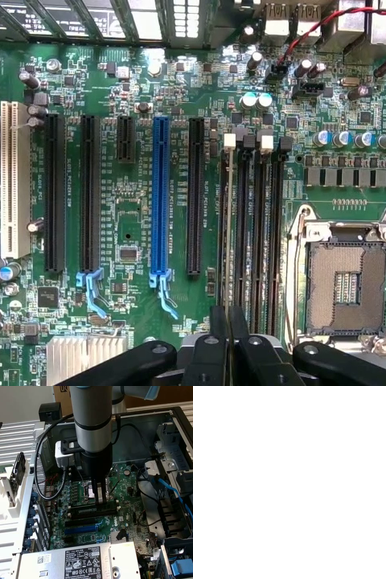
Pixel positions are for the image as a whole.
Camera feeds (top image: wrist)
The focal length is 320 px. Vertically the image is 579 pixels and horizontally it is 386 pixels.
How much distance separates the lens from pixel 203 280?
19.5cm

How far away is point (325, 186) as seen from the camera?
19.0 cm

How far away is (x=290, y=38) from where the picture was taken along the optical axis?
183 mm

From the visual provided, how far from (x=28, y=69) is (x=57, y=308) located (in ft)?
0.47

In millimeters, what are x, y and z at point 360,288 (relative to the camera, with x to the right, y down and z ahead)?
(105, 60, 194)

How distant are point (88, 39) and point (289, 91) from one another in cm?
12.3

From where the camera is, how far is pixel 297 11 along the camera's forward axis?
17.5 cm

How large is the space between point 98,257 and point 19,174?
64 millimetres

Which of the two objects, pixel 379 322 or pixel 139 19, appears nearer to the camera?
pixel 139 19

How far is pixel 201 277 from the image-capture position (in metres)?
0.20

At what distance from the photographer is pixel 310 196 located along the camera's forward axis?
0.19m

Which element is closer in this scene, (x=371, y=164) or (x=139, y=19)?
(x=139, y=19)

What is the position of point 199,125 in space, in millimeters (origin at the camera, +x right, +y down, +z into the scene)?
(4, -40, 186)

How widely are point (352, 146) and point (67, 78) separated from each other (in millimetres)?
177

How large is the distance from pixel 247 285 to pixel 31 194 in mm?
141

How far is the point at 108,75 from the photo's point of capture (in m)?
0.19

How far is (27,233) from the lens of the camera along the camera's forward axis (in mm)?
187

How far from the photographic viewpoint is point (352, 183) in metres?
0.19

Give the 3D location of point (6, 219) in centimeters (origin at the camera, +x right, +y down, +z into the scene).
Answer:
(-10.3, 1.5, 17.7)

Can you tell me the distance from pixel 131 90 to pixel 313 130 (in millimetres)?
113

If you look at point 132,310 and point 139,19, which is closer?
point 139,19
